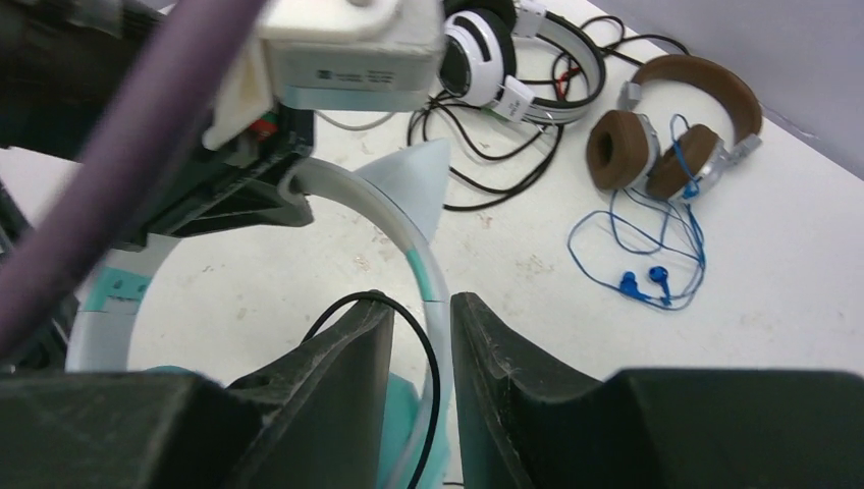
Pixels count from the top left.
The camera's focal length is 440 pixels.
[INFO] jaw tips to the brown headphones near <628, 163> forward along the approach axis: 25.2 centimetres
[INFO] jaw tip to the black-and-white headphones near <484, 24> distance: 38.1 centimetres
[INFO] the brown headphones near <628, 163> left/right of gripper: right
